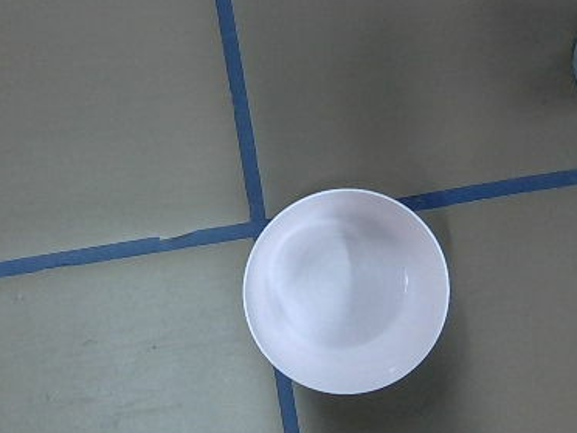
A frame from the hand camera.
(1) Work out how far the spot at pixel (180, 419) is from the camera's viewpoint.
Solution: around 0.469 metres
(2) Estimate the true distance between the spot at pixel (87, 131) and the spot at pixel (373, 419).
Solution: around 0.263 metres
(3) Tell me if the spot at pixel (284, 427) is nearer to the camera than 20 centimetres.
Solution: no
